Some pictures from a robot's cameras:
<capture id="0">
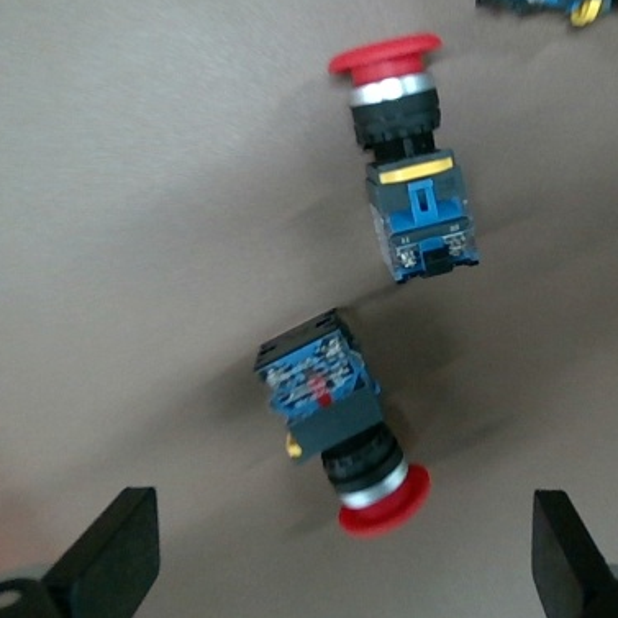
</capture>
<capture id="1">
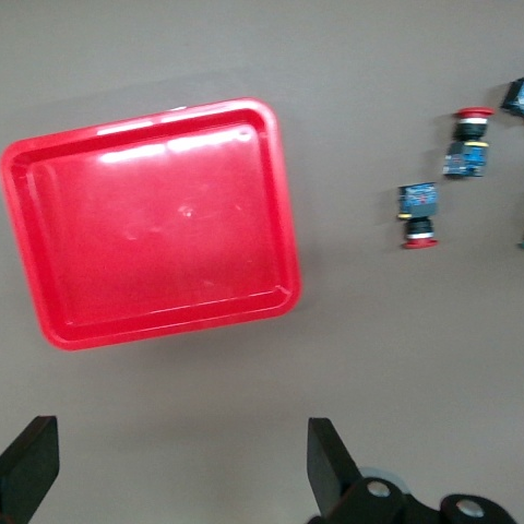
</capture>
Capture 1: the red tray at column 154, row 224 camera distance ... 21.1 inches.
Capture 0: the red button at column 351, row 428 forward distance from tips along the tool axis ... 2.4 inches.
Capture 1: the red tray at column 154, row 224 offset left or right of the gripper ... 2.4 inches to the left.
